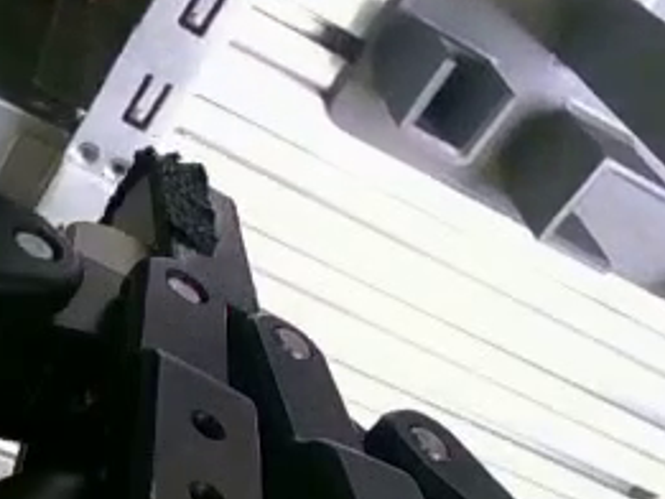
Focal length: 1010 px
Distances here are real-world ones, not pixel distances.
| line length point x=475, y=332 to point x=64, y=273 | 359mm. |
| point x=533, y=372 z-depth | 470mm. |
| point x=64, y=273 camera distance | 106mm. |
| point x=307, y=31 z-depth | 368mm. |
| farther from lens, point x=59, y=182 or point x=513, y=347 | Point x=513, y=347. |
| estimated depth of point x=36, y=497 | 80mm. |
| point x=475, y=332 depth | 452mm. |
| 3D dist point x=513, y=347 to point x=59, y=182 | 299mm. |
